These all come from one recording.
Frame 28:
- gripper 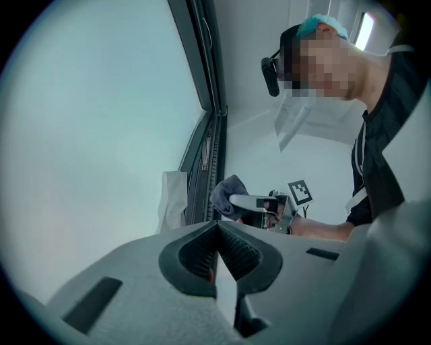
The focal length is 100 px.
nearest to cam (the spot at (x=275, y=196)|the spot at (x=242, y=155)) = spot at (x=275, y=196)
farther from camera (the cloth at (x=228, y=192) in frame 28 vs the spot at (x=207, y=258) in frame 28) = cloth at (x=228, y=192) in frame 28
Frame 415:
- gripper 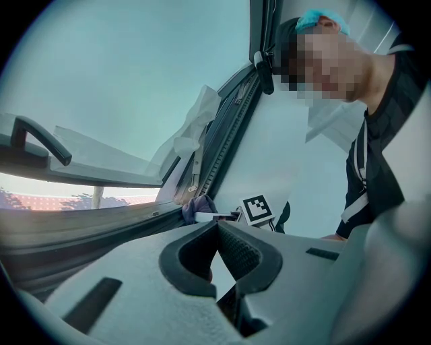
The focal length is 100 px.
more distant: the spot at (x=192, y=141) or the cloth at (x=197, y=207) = spot at (x=192, y=141)
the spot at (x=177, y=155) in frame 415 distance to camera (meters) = 0.355
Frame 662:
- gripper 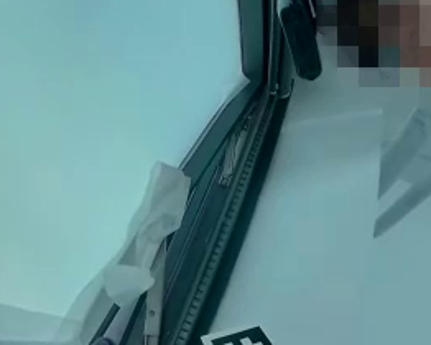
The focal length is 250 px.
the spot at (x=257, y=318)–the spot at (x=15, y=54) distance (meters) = 0.522
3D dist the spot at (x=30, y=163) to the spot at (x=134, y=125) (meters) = 0.180
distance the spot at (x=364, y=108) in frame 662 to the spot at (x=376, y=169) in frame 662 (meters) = 0.217
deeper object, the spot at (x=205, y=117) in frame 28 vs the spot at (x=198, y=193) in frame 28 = spot at (x=205, y=117) in frame 28
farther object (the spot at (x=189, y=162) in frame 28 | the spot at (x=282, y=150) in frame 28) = spot at (x=282, y=150) in frame 28
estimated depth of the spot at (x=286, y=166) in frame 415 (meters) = 0.355
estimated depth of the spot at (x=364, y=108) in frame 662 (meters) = 0.723
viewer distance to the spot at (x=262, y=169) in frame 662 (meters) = 0.590
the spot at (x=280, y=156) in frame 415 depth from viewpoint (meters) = 0.363
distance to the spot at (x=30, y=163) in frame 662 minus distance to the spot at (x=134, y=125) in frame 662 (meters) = -0.154
